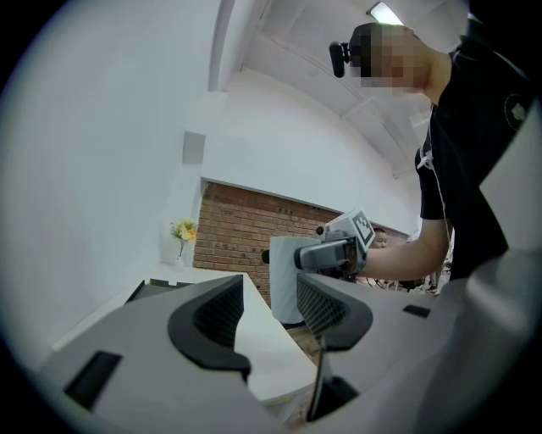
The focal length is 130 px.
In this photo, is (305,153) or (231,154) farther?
(305,153)

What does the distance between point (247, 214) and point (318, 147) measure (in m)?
1.060

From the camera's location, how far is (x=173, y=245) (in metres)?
0.682

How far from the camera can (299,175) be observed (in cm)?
114.1

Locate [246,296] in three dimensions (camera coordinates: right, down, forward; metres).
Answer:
(-0.112, 0.367, 0.523)

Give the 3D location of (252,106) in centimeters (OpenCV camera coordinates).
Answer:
(-17.4, -106.6, 101.2)

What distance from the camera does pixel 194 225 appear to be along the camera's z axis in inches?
25.62

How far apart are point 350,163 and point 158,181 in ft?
6.482

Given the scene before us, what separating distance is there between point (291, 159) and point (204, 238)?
3.330ft

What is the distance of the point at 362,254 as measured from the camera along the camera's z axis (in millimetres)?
173

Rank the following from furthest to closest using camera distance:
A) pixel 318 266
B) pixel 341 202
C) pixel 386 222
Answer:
1. pixel 386 222
2. pixel 341 202
3. pixel 318 266

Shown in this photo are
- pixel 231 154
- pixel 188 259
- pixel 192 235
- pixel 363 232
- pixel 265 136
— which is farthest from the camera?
pixel 265 136

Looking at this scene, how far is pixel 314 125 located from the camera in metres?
1.297

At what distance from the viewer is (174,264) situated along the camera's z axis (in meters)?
0.679

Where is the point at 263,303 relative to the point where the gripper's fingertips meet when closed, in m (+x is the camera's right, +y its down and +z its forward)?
(-0.037, 0.315, 0.364)

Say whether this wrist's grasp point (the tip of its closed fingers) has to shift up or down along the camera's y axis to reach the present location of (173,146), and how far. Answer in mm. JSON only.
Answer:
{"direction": "up", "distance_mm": 432}

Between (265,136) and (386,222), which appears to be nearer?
(265,136)

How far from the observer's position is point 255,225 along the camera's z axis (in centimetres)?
108.0

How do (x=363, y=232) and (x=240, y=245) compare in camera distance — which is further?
(x=240, y=245)

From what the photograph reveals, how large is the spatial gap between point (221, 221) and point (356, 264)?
3.162 feet

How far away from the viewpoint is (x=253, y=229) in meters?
1.072

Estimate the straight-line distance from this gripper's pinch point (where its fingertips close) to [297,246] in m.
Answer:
0.045

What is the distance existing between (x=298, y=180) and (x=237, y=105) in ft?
3.037

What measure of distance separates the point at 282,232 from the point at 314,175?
2.134 feet

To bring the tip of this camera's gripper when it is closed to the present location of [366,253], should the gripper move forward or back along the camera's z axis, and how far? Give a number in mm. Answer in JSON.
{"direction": "forward", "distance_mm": 64}

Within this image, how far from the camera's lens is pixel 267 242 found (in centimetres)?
110.9

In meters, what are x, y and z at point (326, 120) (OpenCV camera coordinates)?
(0.750, -1.283, 1.407)
